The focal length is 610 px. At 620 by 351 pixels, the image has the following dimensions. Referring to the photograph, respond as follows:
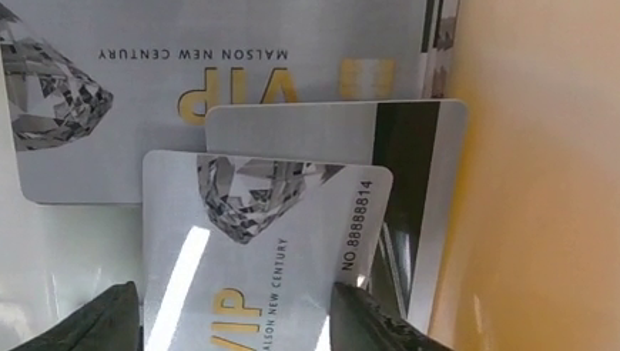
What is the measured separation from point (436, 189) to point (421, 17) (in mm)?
40

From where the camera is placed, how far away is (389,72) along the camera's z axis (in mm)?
143

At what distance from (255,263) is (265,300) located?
0.45 inches

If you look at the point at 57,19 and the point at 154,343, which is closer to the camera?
the point at 57,19

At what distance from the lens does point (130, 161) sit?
0.14 m

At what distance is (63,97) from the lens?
0.14m

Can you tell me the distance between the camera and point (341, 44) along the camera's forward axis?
0.14 m

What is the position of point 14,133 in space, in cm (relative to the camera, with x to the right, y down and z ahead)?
(-6.9, -1.0, 13.8)

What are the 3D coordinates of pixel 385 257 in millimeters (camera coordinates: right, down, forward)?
(19, 21, 158)

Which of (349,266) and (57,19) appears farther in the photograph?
(349,266)

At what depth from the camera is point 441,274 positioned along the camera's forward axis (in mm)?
162

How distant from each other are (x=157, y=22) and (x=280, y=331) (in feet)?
0.28

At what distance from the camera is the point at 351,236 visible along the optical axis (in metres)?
0.15

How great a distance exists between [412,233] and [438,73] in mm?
39

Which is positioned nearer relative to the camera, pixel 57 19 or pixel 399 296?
pixel 57 19

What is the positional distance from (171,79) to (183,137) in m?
0.01

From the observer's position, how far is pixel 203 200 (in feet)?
0.48

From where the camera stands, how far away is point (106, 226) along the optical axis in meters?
0.15

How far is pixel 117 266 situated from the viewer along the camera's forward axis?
0.501 feet

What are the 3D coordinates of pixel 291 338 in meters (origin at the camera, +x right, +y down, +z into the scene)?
(-0.005, 0.044, 0.163)

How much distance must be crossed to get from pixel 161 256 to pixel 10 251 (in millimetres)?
39
